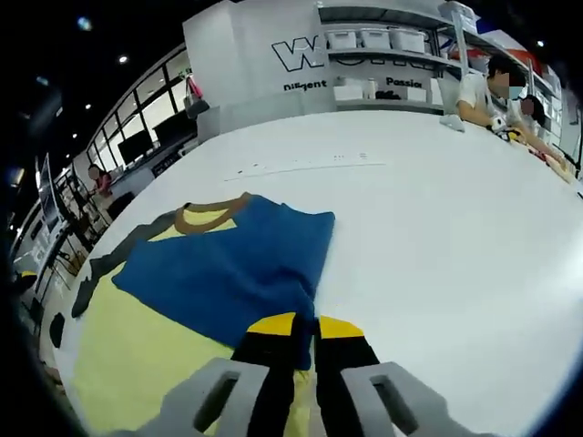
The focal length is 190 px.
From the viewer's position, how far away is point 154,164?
4.866 ft

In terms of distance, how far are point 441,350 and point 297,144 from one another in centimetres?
44.2

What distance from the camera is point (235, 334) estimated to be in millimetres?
116

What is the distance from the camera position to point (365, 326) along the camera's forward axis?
0.11 metres

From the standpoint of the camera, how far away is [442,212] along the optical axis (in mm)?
171

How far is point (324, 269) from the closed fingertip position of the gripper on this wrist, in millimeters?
33

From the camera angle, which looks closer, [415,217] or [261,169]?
[415,217]

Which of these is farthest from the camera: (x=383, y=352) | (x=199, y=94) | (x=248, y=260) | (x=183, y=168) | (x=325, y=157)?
(x=199, y=94)

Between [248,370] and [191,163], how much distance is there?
2.156 ft

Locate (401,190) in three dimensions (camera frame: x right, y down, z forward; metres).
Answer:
(0.121, -0.046, 0.213)

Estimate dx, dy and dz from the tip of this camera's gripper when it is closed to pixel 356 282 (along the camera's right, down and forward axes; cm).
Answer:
(2.9, -1.4, 0.9)

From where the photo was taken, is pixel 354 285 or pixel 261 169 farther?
pixel 261 169

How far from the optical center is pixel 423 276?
4.95 inches

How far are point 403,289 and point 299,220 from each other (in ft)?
0.39

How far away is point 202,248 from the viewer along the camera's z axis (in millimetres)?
191

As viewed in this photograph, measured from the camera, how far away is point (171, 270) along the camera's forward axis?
6.85 inches

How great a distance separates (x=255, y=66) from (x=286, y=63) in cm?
38.4

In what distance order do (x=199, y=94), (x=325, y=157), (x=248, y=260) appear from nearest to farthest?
1. (x=248, y=260)
2. (x=325, y=157)
3. (x=199, y=94)

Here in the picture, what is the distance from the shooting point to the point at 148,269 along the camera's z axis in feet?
0.60

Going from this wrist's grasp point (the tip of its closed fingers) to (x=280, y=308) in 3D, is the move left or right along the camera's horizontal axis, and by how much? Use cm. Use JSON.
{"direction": "left", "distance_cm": 2.7}

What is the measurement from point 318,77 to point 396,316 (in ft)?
8.39

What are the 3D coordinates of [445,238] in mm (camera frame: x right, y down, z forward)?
(136, 10, 146)

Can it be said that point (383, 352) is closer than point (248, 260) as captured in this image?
Yes

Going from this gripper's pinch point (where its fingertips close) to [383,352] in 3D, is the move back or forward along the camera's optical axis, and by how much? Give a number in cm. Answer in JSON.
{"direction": "back", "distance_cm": 3.5}

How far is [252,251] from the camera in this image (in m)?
0.17

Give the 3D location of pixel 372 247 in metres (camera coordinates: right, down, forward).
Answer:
(0.060, 0.017, 0.159)

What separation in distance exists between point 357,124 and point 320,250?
1.626ft
